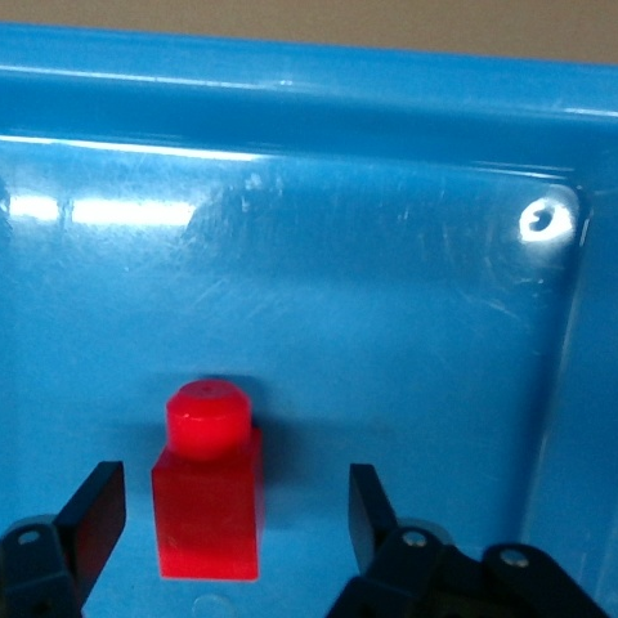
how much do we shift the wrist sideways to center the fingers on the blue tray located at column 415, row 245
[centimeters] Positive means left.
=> -5.8
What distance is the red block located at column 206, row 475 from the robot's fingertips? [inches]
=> 0.9
